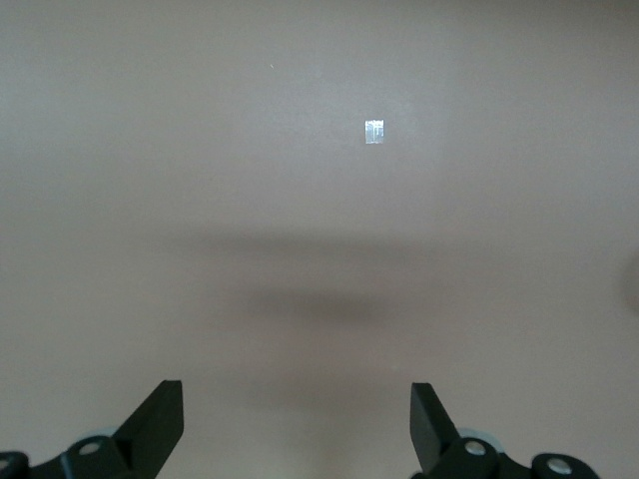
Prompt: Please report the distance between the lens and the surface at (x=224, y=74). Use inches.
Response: 20.1 in

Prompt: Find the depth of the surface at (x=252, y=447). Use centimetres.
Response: 63.2 cm

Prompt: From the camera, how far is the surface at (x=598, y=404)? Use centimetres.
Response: 59.7 cm

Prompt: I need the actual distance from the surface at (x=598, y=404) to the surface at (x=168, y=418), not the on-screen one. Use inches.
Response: 27.3 in

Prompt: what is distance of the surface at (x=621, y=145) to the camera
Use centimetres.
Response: 51.7 cm

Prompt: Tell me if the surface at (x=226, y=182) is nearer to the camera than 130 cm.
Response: yep

